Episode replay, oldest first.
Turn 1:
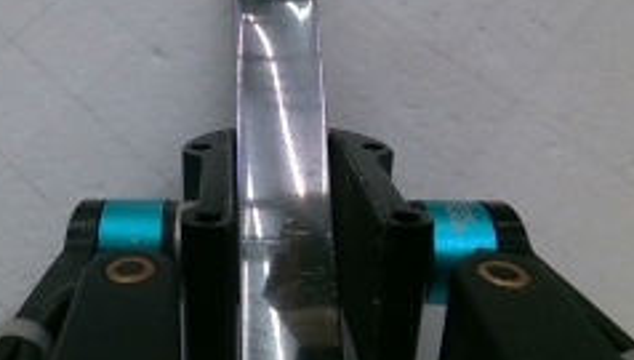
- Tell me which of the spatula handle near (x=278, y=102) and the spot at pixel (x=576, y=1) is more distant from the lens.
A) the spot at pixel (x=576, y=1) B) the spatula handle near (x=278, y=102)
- A
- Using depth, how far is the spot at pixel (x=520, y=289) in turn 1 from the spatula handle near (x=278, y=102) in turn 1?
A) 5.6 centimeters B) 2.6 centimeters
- A
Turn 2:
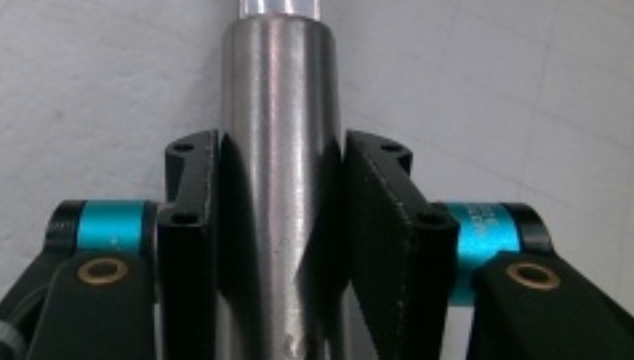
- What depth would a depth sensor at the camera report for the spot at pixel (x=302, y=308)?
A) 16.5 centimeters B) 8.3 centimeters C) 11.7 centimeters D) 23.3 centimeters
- B
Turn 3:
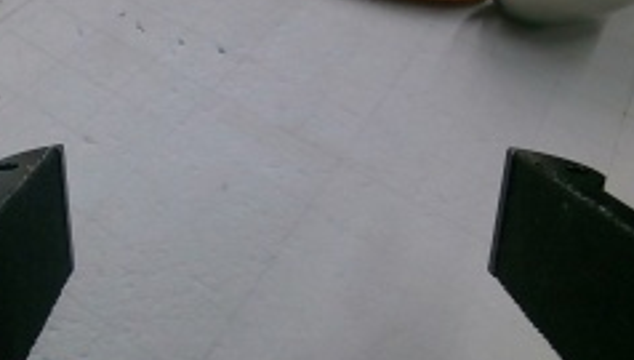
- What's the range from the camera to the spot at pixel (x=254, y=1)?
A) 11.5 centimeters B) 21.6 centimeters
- B
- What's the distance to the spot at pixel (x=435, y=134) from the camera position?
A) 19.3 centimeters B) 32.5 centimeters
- A
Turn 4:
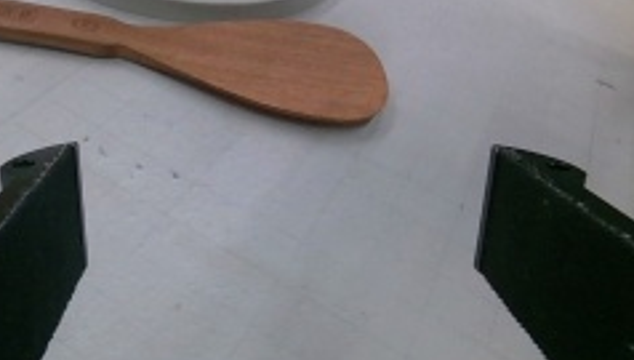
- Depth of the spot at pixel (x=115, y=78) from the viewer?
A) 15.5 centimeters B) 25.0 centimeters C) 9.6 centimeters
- B
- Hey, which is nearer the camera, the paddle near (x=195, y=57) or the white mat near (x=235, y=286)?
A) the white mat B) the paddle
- A
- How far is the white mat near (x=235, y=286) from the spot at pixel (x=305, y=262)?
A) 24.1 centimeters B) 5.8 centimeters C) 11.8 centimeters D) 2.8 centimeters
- D
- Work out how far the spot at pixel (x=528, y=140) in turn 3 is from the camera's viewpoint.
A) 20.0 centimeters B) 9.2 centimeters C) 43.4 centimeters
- A
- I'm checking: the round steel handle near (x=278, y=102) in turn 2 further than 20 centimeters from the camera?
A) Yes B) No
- B
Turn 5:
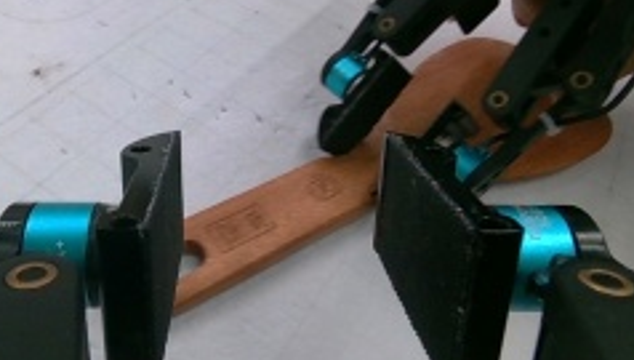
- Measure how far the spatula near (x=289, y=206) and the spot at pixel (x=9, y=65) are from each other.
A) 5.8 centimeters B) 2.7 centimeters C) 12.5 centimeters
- C
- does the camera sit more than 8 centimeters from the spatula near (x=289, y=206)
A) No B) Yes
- B
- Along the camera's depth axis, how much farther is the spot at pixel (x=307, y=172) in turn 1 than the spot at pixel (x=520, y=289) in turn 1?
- 3.2 centimeters
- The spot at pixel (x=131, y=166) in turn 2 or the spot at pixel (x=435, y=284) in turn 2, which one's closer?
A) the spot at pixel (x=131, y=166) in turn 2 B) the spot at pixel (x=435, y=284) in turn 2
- B
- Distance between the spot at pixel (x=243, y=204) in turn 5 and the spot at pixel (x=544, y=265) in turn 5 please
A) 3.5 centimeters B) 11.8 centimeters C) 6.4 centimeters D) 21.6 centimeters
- B
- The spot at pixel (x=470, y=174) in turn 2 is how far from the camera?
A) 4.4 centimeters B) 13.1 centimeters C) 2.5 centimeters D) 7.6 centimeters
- B
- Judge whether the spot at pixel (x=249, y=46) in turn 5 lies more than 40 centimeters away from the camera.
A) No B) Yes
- A
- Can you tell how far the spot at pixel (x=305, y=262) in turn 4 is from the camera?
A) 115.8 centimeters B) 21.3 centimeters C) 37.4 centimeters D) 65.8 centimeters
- B
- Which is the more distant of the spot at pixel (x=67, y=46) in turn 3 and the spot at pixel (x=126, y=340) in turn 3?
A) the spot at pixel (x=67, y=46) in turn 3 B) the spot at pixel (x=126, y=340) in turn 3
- A
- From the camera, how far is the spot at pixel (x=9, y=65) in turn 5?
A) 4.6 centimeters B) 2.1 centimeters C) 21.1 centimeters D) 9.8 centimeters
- C
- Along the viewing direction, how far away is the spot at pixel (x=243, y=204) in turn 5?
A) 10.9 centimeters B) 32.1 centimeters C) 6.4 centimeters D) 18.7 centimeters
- D
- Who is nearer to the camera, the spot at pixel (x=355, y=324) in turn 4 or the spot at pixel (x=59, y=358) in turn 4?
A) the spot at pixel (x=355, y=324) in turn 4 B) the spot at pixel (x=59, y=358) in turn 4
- B
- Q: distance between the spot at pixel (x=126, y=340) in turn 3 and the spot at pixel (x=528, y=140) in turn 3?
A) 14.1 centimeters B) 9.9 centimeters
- A
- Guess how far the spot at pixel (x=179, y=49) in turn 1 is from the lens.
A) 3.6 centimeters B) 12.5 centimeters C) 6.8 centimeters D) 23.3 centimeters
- B
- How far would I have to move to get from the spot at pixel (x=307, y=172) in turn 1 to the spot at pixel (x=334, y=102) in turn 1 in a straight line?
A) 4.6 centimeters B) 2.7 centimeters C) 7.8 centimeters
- B
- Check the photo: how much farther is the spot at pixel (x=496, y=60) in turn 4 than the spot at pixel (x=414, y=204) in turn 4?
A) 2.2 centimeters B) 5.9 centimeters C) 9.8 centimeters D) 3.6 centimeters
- C
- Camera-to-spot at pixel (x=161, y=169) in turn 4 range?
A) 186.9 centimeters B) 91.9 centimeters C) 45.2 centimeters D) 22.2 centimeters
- D
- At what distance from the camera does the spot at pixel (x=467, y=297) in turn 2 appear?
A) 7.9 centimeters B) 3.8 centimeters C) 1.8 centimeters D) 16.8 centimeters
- A
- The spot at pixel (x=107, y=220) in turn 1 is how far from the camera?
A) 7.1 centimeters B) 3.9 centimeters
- A
